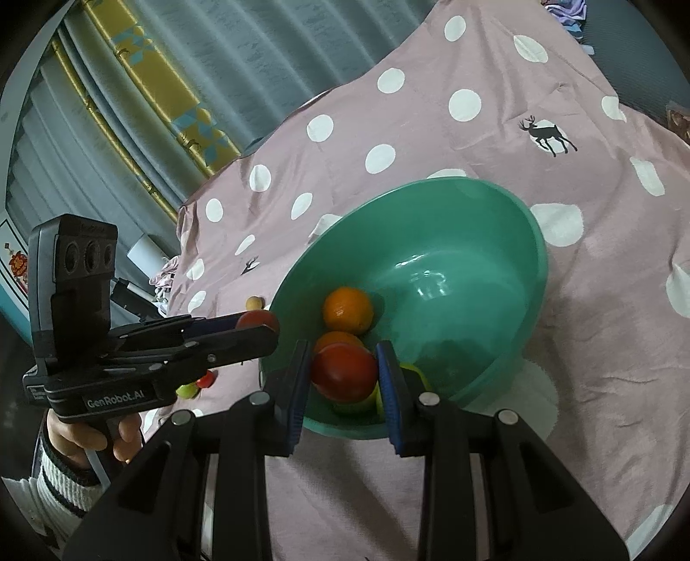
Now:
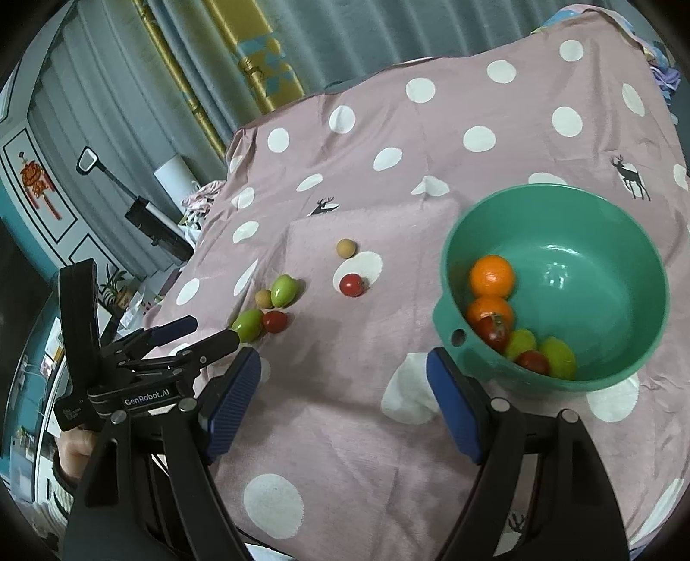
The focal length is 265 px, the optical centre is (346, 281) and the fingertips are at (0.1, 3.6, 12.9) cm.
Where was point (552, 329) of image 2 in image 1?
[427, 347]
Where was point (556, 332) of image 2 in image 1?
[431, 348]
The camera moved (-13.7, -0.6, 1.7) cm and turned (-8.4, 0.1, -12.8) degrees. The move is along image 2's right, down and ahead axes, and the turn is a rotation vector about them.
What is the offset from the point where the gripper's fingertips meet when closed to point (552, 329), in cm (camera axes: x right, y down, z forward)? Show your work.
Match in image 1: (427, 347)
Lens distortion: too large to triangulate
Depth by eye ≈ 18.4 cm
Right of the camera ≈ 18.7 cm
Down from the camera ≈ 4.4 cm
Offset = (right, down, depth) - fingertips = (18.7, 4.4, 18.4) - (0.1, 3.6, 12.9) = (18.6, 0.8, 5.5) cm
Between the fingers? no
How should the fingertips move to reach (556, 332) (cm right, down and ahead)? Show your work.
Match in image 1: (431, 348)
Lens distortion: too large to triangulate
Depth by eye ≈ 18.0 cm
Right of the camera ≈ 18.9 cm
Down from the camera ≈ 4.6 cm
Offset = (right, down, depth) - fingertips = (18.9, 4.6, 18.0) - (0.1, 3.6, 12.9) = (18.8, 1.0, 5.1) cm
Between the fingers? no
